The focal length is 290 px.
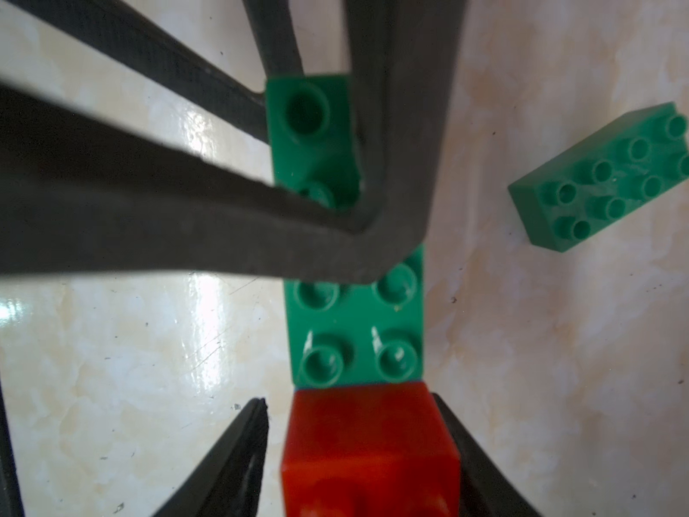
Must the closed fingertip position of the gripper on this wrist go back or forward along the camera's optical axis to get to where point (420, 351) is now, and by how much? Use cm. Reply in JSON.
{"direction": "back", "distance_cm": 2.2}

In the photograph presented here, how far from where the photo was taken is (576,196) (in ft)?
0.387

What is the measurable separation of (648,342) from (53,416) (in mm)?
316

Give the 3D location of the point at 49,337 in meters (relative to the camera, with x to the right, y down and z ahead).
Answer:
(-0.144, 0.036, 0.142)

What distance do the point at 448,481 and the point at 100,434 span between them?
0.587ft

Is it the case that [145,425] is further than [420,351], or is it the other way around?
[145,425]

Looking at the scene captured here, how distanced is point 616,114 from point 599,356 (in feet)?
0.379

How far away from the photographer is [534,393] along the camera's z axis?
0.161m

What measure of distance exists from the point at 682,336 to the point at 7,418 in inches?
14.09

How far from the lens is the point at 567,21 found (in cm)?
12.5

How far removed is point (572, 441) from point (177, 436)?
220 millimetres

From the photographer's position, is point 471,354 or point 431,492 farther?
point 471,354

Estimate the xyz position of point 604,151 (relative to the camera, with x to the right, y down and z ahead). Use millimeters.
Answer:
(109, -42, 120)

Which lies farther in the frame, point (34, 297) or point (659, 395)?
point (659, 395)

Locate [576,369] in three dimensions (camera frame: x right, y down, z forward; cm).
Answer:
(12.7, 5.6, 15.9)

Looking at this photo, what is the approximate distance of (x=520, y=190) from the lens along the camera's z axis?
0.426 feet

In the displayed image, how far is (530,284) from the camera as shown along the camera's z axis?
14.8cm

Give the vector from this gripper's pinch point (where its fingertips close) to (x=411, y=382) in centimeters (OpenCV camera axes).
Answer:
(1.7, -1.8, -1.9)

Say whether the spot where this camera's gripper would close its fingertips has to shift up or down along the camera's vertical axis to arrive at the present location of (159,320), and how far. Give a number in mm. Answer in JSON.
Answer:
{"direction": "up", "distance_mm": 20}

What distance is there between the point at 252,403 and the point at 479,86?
0.490 ft

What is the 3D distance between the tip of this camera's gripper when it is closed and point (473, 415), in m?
0.101

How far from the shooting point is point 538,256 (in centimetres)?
14.6

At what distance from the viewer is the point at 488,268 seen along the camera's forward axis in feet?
0.477

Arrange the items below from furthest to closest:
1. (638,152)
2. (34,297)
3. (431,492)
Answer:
(34,297)
(638,152)
(431,492)

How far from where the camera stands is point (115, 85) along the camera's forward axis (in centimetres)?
12.2

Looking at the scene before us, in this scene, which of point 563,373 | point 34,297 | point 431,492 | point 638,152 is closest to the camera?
point 431,492

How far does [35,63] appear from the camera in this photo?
0.119m
